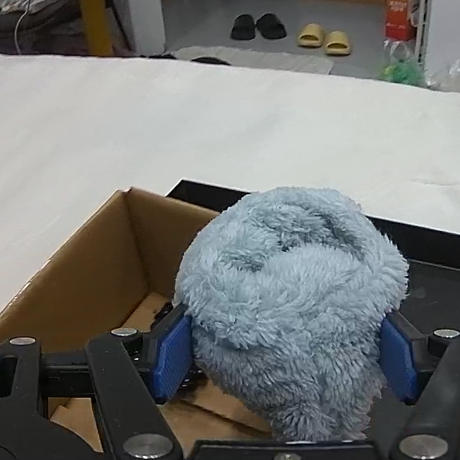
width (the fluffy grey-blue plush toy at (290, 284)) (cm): 5.9
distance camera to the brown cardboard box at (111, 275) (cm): 26.1
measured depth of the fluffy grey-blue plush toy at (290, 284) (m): 0.127
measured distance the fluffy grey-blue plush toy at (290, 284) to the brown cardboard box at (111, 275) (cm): 17.0
